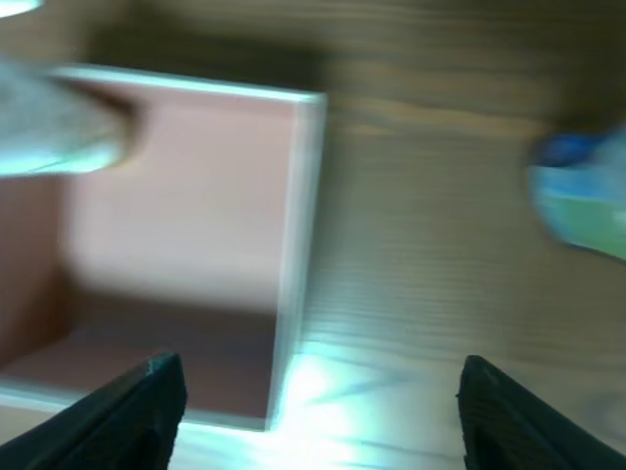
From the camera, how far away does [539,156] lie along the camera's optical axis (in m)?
0.300

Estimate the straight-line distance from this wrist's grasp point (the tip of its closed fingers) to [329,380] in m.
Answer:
0.249

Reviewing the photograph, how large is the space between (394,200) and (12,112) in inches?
9.15

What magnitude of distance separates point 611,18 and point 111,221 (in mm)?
386

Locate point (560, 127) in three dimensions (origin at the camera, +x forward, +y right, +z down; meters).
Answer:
(0.296, 0.175, -0.076)

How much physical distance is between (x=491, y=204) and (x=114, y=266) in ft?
0.947

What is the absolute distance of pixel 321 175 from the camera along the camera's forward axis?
311 millimetres

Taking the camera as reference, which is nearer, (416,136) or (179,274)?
(416,136)

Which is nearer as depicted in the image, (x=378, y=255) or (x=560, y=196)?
(x=560, y=196)

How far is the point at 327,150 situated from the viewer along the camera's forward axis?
0.309m

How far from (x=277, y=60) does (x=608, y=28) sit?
0.230 meters

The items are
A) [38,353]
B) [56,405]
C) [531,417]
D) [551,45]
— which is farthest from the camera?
[38,353]

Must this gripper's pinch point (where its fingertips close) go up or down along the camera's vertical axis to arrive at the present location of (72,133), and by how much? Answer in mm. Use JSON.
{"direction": "up", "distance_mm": 92}

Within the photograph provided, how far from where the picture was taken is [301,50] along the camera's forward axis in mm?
300

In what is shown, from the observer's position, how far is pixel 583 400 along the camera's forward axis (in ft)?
1.052

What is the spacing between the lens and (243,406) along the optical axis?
0.923 feet

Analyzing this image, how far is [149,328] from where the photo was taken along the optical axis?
334 millimetres

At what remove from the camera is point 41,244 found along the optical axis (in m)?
0.308

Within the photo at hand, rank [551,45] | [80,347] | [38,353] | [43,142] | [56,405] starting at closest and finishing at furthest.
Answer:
[43,142]
[56,405]
[551,45]
[38,353]
[80,347]

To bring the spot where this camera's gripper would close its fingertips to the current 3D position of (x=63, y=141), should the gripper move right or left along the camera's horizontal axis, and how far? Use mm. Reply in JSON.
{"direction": "left", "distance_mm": 137}

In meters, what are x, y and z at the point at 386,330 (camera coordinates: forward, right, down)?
(0.323, 0.056, 0.073)

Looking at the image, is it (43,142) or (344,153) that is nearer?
(43,142)

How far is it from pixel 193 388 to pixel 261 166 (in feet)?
0.546

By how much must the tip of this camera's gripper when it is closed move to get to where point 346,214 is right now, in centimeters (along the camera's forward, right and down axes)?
(21.9, 2.4, -4.9)

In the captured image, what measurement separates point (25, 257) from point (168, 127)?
0.135m

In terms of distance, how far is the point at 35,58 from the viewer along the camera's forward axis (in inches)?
12.31

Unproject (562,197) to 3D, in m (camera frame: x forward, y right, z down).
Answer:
(0.254, 0.152, -0.023)
